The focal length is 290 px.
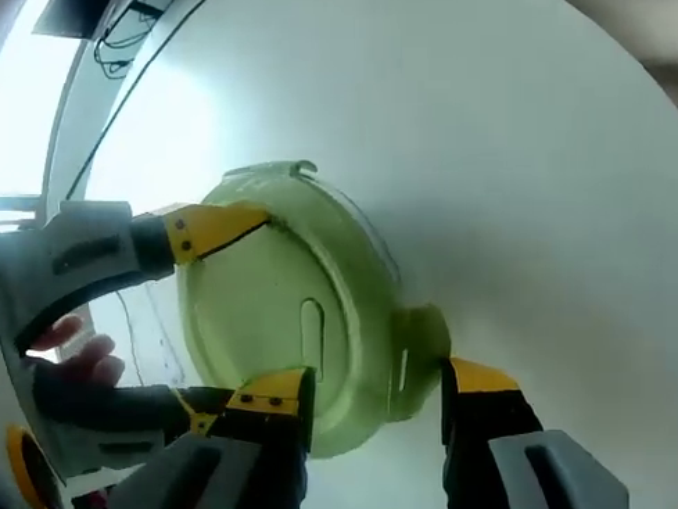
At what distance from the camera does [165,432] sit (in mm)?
96

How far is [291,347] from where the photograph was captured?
0.142 metres

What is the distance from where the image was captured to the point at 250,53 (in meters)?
0.248

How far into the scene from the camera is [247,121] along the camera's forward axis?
0.248 m

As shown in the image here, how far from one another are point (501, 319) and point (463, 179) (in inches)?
3.40

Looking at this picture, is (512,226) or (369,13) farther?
(369,13)

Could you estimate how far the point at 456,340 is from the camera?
16.5 cm

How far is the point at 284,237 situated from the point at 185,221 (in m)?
0.050

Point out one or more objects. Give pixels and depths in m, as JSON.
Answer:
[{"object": "table", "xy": [535, 164], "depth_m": 0.134}]

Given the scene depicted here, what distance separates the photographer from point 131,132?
1.423ft

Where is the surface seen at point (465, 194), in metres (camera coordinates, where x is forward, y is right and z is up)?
(0.158, 0.073, 0.035)

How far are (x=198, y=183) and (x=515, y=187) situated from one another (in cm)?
29.8

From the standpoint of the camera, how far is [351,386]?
0.119m

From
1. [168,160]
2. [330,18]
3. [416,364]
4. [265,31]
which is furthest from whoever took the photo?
[168,160]

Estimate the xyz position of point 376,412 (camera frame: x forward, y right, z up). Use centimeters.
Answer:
(11.4, 1.5, -6.9)

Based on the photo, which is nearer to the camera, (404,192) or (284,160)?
(404,192)

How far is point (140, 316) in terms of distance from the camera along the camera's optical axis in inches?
16.24

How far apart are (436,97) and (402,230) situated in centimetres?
9.0
